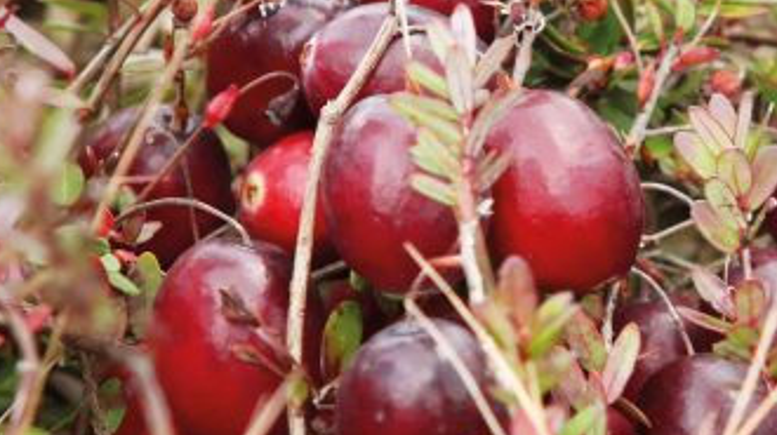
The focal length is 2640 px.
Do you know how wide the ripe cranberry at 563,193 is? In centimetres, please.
Around 1.5 cm across.

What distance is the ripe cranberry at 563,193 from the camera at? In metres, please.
I'd estimate 0.256 m.

